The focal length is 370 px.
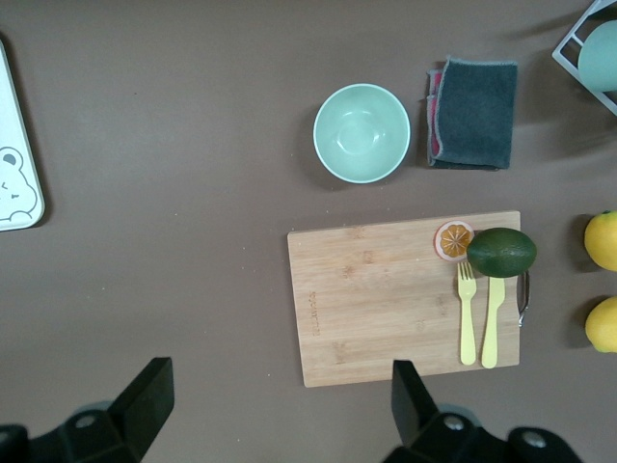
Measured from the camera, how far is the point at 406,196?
20.84 inches

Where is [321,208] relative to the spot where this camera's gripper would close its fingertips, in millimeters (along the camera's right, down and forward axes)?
(26, -94, 367)

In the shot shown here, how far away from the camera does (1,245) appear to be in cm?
53.4

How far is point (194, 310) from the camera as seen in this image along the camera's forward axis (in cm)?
55.4

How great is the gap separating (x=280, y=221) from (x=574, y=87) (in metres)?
0.445

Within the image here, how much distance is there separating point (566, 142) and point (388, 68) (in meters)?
0.272

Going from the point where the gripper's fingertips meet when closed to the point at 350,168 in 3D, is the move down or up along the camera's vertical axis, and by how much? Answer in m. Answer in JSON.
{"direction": "up", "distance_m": 0.146}

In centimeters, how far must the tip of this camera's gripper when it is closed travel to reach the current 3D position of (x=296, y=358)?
42.7

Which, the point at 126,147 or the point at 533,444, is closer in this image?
the point at 533,444

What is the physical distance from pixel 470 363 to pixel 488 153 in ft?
1.013

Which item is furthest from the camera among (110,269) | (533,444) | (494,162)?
(110,269)

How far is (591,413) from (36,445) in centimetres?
75.2

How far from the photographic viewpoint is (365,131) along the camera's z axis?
19.69 inches

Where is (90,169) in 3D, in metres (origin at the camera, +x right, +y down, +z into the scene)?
(-0.308, -0.089, 0.517)

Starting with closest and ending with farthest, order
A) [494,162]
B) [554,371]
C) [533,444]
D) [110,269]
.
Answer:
[533,444], [494,162], [110,269], [554,371]

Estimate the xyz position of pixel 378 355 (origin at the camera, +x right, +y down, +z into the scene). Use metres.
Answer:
(0.101, 0.184, 0.559)

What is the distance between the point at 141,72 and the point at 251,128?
0.163 meters

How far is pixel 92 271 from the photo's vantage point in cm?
54.2

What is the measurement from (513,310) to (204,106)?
0.529 m

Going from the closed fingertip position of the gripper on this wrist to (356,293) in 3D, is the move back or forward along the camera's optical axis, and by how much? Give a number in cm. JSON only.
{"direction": "forward", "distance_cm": 37.7}

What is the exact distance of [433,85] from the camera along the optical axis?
1.627 feet

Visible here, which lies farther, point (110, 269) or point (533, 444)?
point (110, 269)

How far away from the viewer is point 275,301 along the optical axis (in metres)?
0.553

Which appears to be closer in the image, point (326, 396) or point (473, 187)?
point (473, 187)

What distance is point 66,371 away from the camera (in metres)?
0.568

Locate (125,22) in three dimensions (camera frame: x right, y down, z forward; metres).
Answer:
(-0.243, -0.277, 0.486)

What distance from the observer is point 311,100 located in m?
0.506
